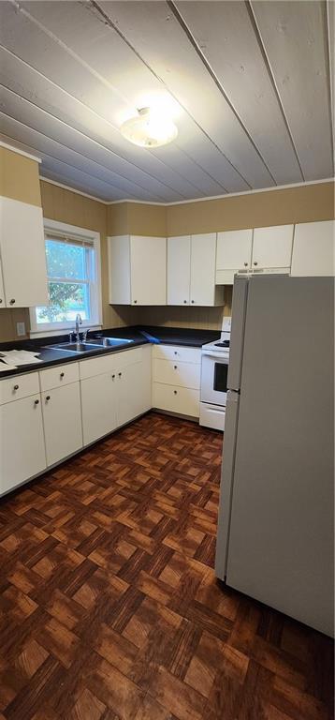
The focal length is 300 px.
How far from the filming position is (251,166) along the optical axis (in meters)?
2.33

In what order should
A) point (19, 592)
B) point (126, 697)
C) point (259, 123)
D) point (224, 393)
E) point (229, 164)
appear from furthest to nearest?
1. point (224, 393)
2. point (229, 164)
3. point (259, 123)
4. point (19, 592)
5. point (126, 697)

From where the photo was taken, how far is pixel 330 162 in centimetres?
225

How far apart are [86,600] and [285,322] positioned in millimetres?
1507

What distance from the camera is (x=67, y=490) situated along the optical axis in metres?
2.15

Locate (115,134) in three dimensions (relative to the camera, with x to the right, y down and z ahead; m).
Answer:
(-0.32, -1.40, 1.86)

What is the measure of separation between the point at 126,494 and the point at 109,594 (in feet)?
2.37

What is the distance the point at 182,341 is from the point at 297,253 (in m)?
1.37

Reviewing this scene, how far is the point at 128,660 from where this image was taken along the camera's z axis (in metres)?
1.15

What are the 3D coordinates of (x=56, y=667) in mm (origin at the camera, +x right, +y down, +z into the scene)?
(-417, 1155, 1122)

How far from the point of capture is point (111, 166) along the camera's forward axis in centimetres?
233

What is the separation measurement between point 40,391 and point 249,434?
1.53m

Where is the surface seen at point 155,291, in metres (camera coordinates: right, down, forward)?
(-0.13, -0.78, 3.40)

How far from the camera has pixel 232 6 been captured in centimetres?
103

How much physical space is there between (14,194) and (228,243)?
1926 millimetres

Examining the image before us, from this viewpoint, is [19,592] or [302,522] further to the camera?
[19,592]

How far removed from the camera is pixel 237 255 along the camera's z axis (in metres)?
2.98

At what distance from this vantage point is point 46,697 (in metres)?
1.04

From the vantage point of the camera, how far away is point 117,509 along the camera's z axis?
1.96 meters

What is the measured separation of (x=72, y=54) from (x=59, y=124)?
22.1 inches

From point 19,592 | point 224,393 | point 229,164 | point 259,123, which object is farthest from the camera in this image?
point 224,393

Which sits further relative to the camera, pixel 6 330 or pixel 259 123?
pixel 6 330
